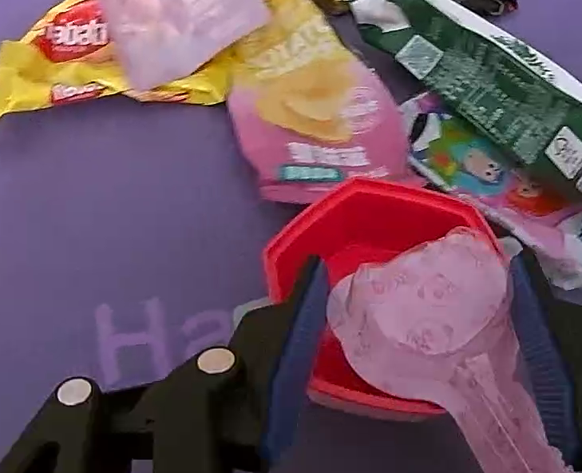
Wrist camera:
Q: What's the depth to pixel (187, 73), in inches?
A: Depth: 7.7 inches.
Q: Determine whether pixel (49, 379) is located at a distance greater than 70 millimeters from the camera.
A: Yep.
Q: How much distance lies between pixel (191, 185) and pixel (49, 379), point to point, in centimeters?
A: Close to 8.7 centimeters.
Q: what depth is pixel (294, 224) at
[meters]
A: Roughly 0.138 meters from the viewpoint.
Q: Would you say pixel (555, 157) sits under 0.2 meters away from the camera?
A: Yep.
